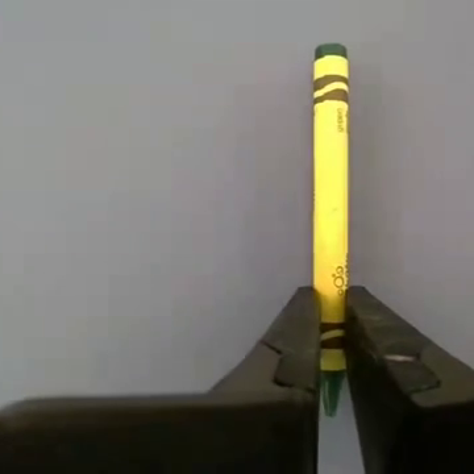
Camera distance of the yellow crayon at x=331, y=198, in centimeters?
10.0

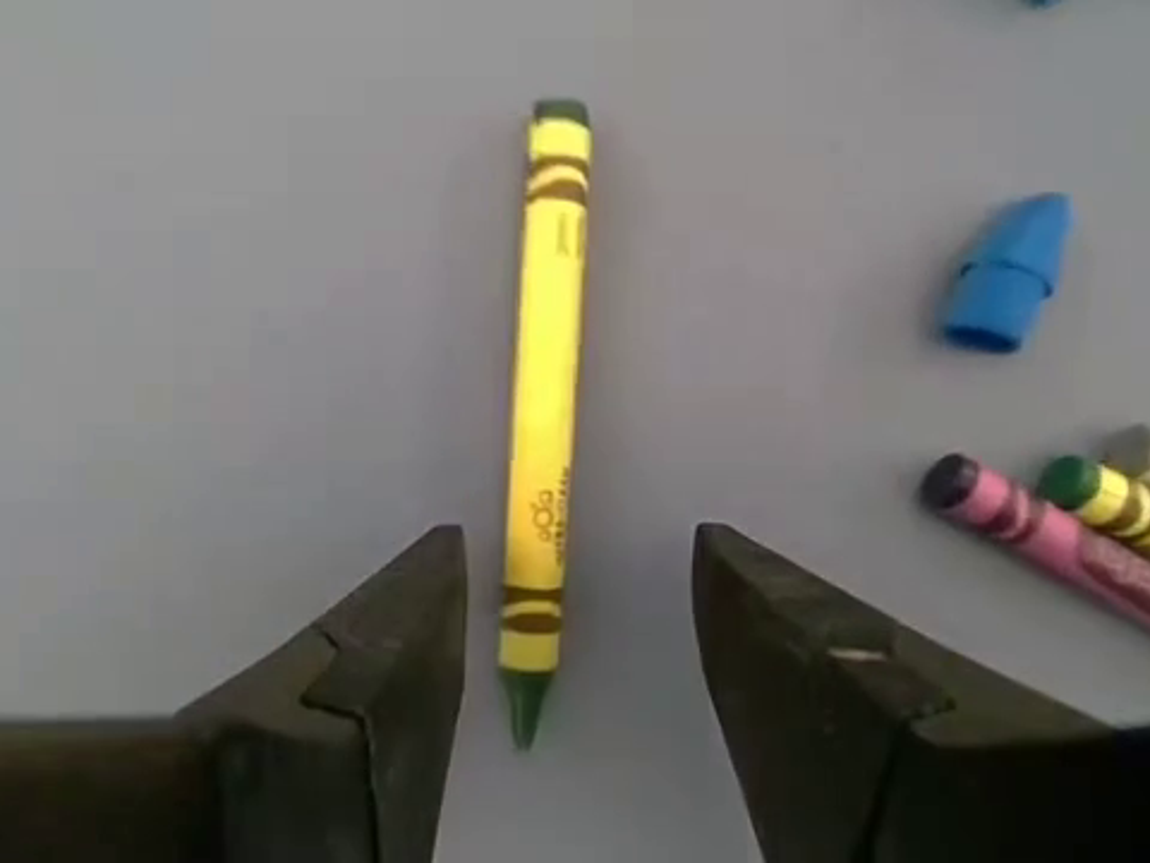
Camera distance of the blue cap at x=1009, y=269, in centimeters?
11.0

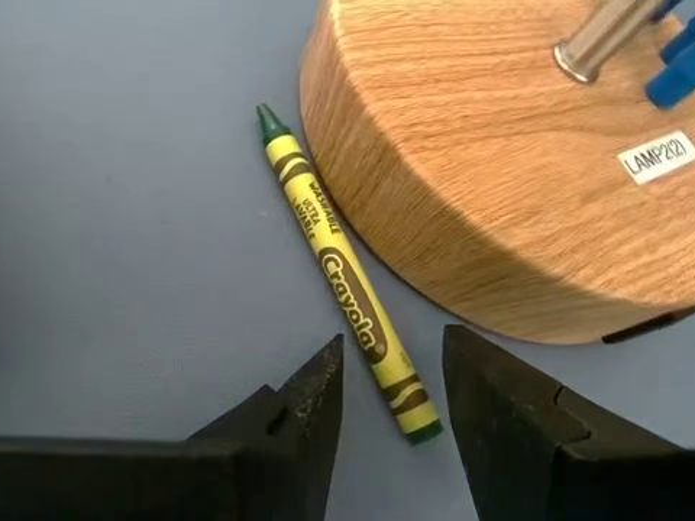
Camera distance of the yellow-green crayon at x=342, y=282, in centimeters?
10.9

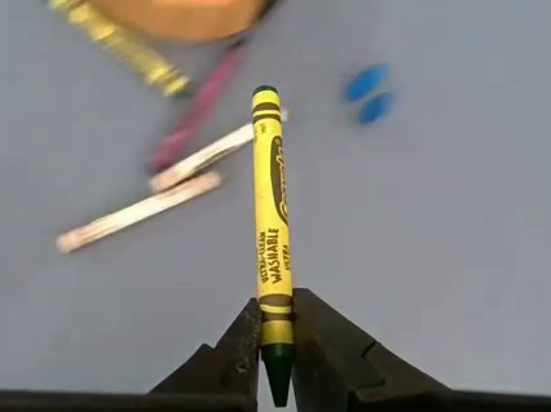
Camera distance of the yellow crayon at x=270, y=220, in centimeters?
10.3

